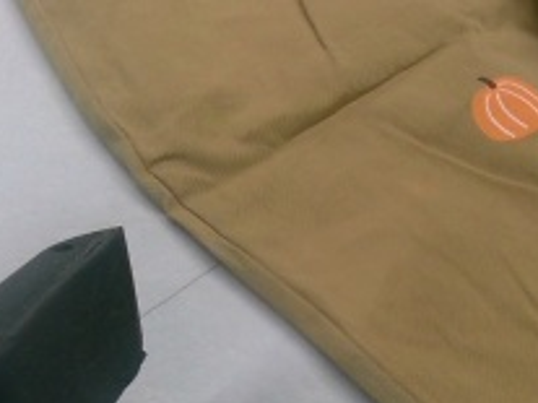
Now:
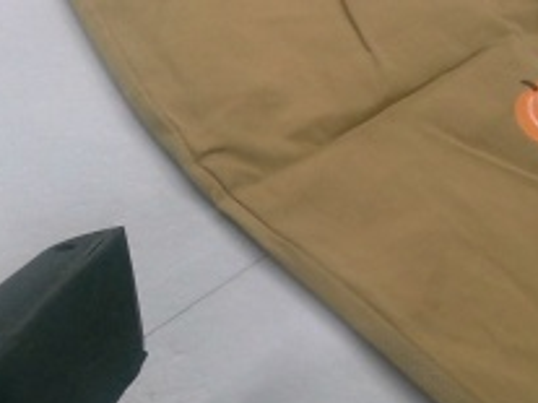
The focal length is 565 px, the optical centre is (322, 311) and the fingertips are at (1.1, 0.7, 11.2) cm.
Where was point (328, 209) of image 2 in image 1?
[281, 213]
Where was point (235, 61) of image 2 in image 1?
[188, 64]
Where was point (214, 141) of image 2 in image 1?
[164, 148]
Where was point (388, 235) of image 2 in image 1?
[342, 237]
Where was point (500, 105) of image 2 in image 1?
[457, 102]
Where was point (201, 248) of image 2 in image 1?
[153, 257]
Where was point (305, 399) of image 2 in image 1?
out of view
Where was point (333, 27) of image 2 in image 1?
[290, 25]
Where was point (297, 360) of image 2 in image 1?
[251, 368]
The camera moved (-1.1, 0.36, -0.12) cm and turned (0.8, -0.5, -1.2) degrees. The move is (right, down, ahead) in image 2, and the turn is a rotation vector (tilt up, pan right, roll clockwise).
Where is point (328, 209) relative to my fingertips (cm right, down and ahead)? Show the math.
In image 1: (281, 213)
Lens distortion: small
Corrected for the turn = (281, 213) rotated by (-0.8, 0.5, 1.2) degrees = (288, 220)
Disparity in x = 288 − 328 = -40 px
Pixels from centre = 288 − 322 = -34 px
Depth = (focal length × move right − pixels from centre × move ahead) / disparity = (565 × (-1.1) − (-34) × (-0.12)) / (-40) = (-621.5 − 4.08) / (-40) = -625.58 / (-40) = 15.6 cm
Right of the camera = (x − centre x) × depth / focal length = (328 − 322) × 15.6 / 565 = 0.2 cm
Down from the camera = (y − centre y) × depth / focal length = (209 − 311) × 15.6 / 565 = -2.8 cm
From the fingertips = (right, down, depth) − fingertips = (0.2, -2.8, 15.6) − (1.1, 0.7, 11.2) = (-0.9, -3.5, 4.4) cm
Would the fingertips close on that exact spot? no
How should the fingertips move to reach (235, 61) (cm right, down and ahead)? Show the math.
In image 1: (188, 64)
Lens distortion: small
Corrected for the turn = (188, 64) rotated by (-0.8, 0.5, 1.2) degrees = (199, 71)
Disparity in x = 199 − 235 = -36 px
Pixels from centre = 199 − 322 = -123 px
Depth = (focal length × move right − pixels from centre × move ahead) / disparity = (565 × (-1.1) − (-123) × (-0.12)) / (-36) = (-621.5 − 14.76) / (-36) = -636.26 / (-36) = 17.7 cm
Right of the camera = (x − centre x) × depth / focal length = (235 − 322) × 17.7 / 565 = -2.7 cm
Down from the camera = (y − centre y) × depth / focal length = (61 − 311) × 17.7 / 565 = -7.8 cm
From the fingertips = (right, down, depth) − fingertips = (-2.7, -7.8, 17.7) − (1.1, 0.7, 11.2) = (-3.8, -8.5, 6.5) cm
Would the fingertips close on that exact spot? no
